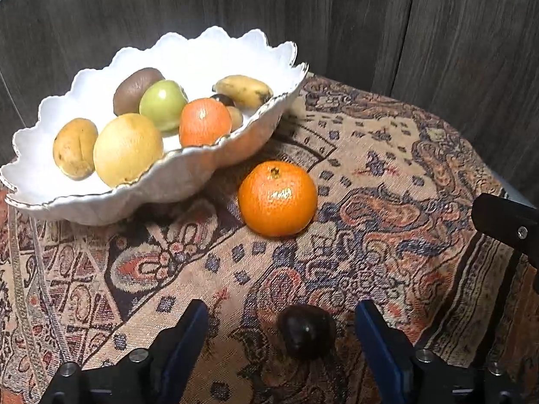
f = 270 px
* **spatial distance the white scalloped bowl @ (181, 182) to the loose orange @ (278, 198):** 2.1 inches
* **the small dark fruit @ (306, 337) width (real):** 1.0 inches
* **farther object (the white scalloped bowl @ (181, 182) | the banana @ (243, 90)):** The banana
